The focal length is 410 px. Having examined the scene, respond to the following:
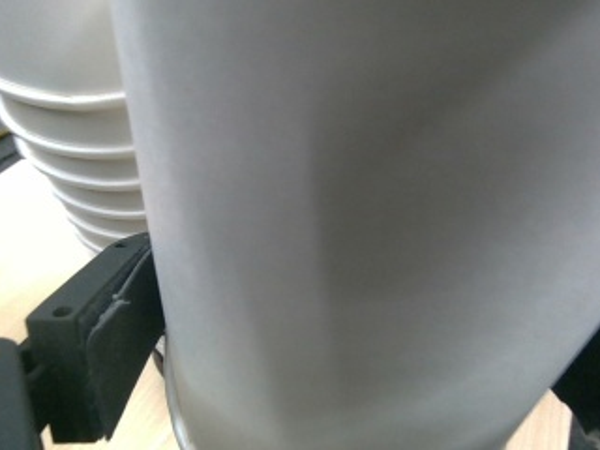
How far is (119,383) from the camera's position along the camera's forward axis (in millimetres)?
64

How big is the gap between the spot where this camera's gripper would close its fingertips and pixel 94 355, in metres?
0.068

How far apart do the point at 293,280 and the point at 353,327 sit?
0.036ft

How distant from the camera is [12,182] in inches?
17.56

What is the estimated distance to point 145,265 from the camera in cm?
7.6

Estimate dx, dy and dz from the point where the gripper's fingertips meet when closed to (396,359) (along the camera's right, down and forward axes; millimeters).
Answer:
(7, 11, -56)

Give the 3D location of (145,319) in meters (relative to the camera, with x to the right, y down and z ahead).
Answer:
(-0.028, 0.017, 0.073)

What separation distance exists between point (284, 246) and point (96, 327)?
0.104ft

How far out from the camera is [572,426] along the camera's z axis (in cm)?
32.6

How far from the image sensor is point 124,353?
2.58 inches

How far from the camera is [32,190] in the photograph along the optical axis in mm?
440

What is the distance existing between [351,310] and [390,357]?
0.010 meters

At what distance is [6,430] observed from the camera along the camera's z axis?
44mm

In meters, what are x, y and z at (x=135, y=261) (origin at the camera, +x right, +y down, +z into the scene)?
(-0.030, 0.007, 0.075)

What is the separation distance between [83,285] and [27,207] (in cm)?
44.2

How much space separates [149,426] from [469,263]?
0.321m

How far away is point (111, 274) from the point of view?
2.68 inches

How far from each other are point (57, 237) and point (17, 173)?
117 mm

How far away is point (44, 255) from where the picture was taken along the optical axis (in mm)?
388

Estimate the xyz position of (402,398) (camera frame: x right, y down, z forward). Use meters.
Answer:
(0.016, 0.027, 0.062)
